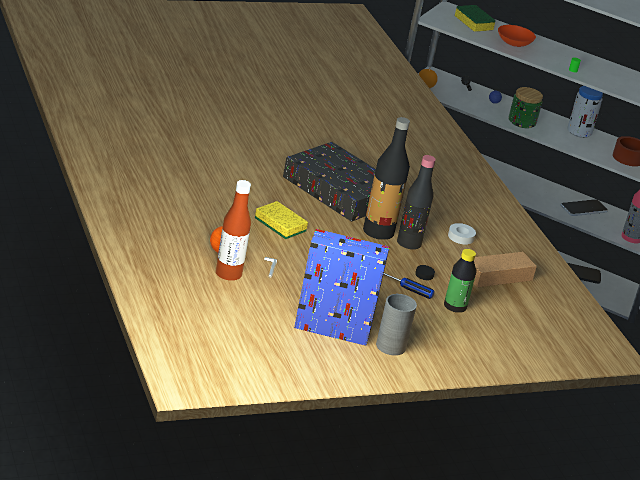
How far from the camera would you say the spot at pixel x=199, y=216 is? [metres] Reply in plain English. -> It's about 3.71 m away.
How far into the scene is the screwdriver near x=415, y=287, counting from the camera? [metres] Reply in plain English. -> Close to 3.57 m.
How far is the box near x=503, y=269 from me, looking through this camera? [metres] Reply in plain English. -> Approximately 3.66 m.
How far does the camera sit from the spot at pixel x=532, y=205? [metres] Reply in plain English. -> Roughly 4.84 m.
